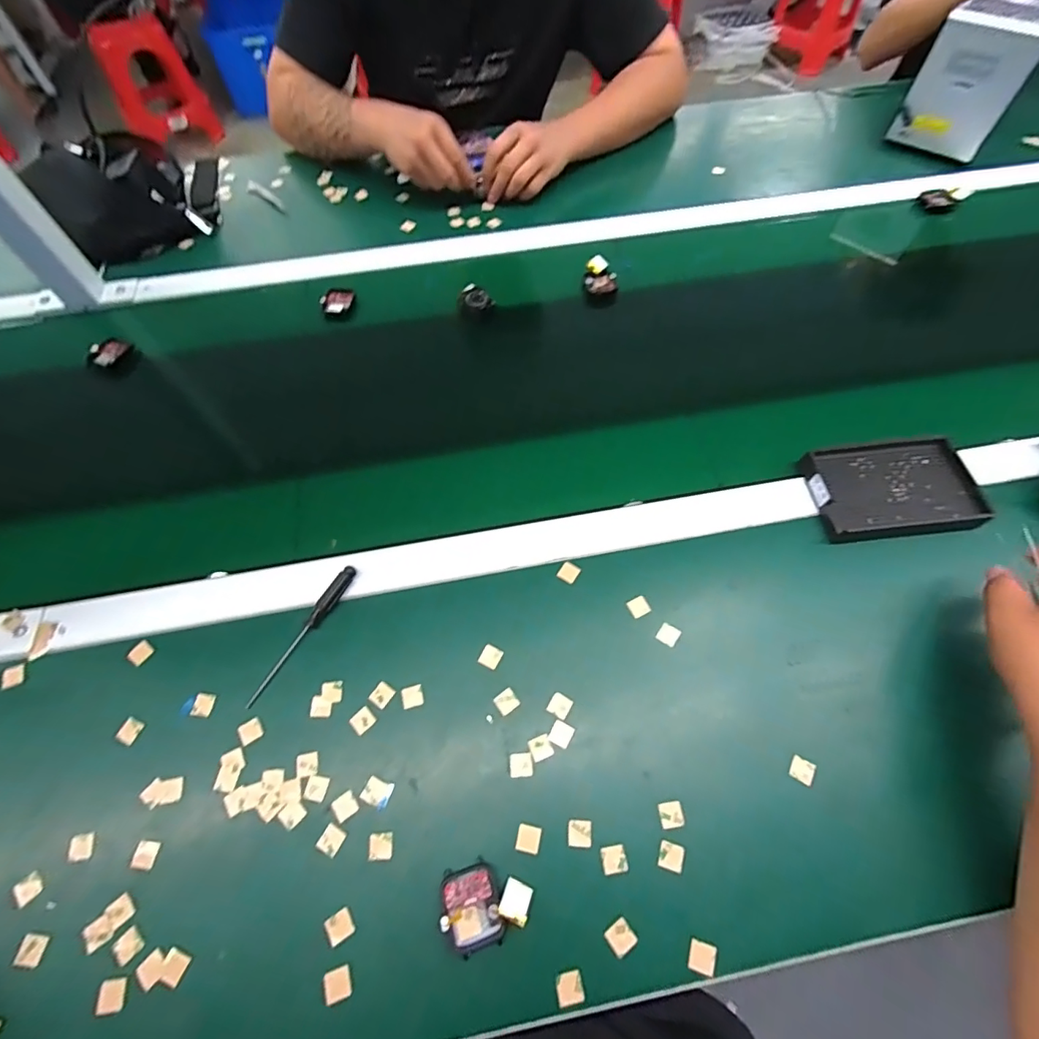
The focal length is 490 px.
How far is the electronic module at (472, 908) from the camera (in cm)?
32.6
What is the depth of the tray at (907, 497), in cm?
46.1
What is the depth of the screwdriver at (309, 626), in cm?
41.2
